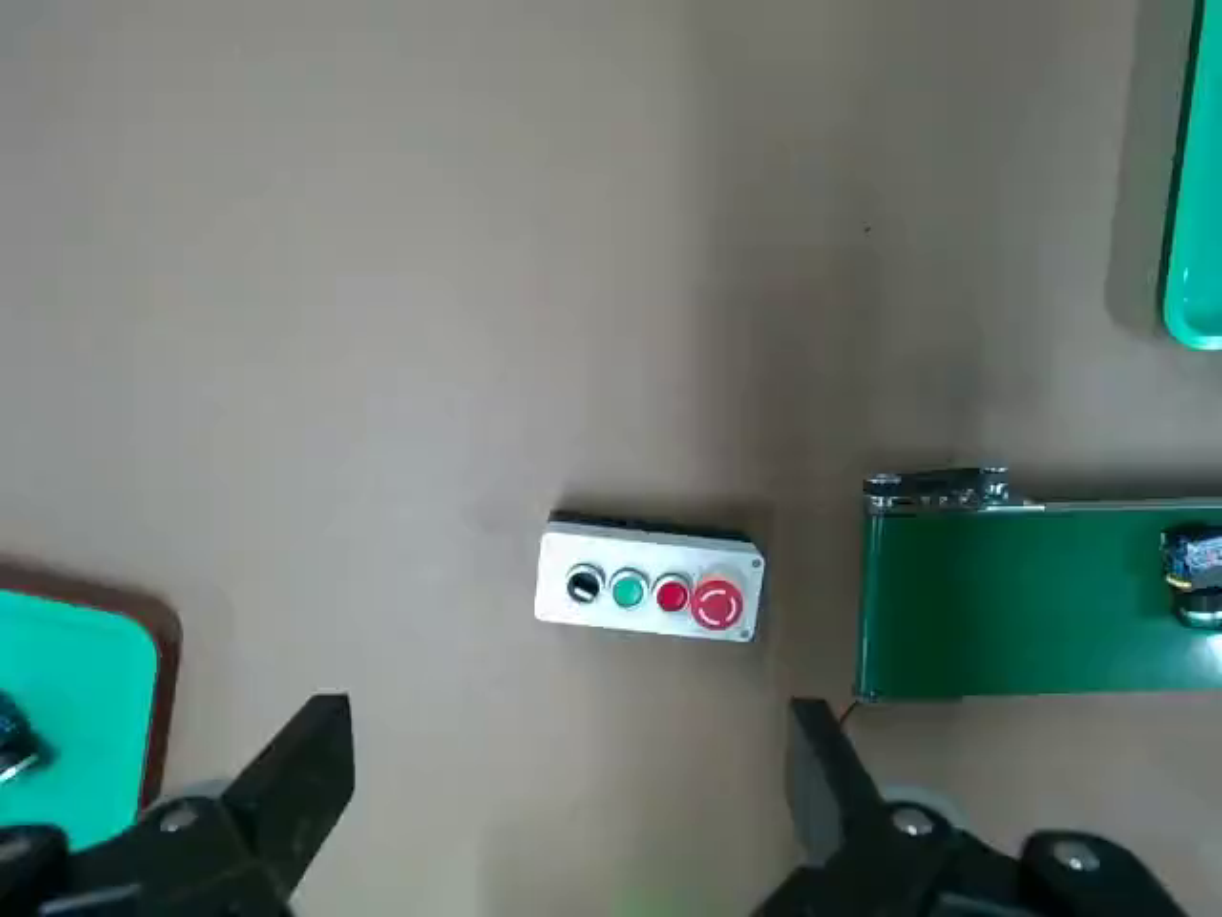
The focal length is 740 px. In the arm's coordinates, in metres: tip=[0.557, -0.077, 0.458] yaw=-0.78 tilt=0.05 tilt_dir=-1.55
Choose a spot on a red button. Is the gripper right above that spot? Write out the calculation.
Red button: pixel (718, 600)
Going straight down, the gripper lands at: (593, 441)
Error right in the picture ≈ 0.091 m
Error up in the picture ≈ -0.109 m
Picture right, in the arm's axes = (cos(yaw), sin(yaw)) = (cos(-0.78), sin(-0.78)) = (0.711, -0.703)
Picture up, in the arm's axes = (-sin(yaw), cos(yaw)) = (0.703, 0.711)
Move = error right × picture right + error up × picture up = 0.091 × (0.711, -0.703) + (-0.109) × (0.703, 0.711) = (-0.012, -0.141) m
Goal = tip + move = (0.557, -0.077) + (-0.012, -0.141) = (0.545, -0.218) m
Distance to move = √((-0.012)² + (-0.141)²) = 0.142 m
Lined up (within 0.02 m)? 0.142 ≥ 0.02, so no
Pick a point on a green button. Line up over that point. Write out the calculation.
Green button: pixel (631, 591)
Going straight down, the gripper lands at: (593, 441)
Error right in the picture ≈ 0.027 m
Error up in the picture ≈ -0.104 m
Picture right, in the arm's axes = (cos(yaw), sin(yaw)) = (cos(-0.78), sin(-0.78)) = (0.711, -0.703)
Picture up, in the arm's axes = (-sin(yaw), cos(yaw)) = (0.703, 0.711)
Move = error right × picture right + error up × picture up = 0.027 × (0.711, -0.703) + (-0.104) × (0.703, 0.711) = (-0.054, -0.093) m
Goal = tip + move = (0.557, -0.077) + (-0.054, -0.093) = (0.503, -0.170) m
Distance to move = √((-0.054)² + (-0.093)²) = 0.108 m
Lined up to begin with (within 0.02 m)? 0.108 ≥ 0.02, so no
